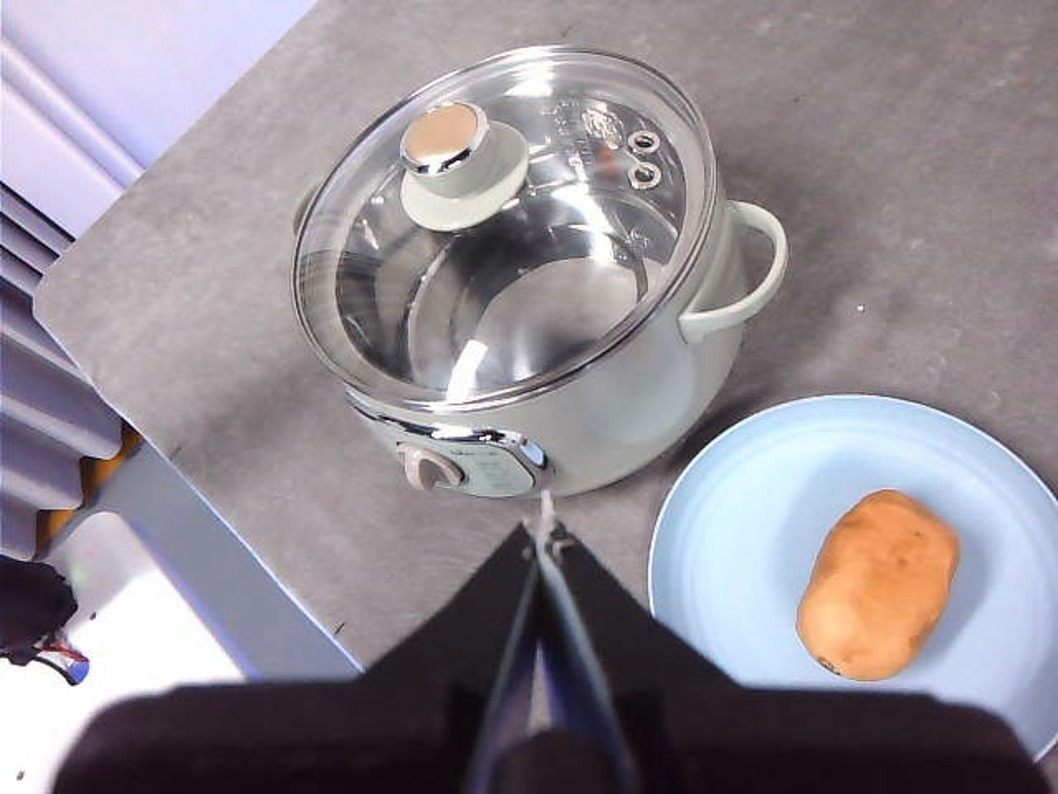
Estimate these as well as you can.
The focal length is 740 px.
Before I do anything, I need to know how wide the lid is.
23.4 cm

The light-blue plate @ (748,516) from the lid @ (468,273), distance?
24.9 cm

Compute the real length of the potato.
8.8 cm

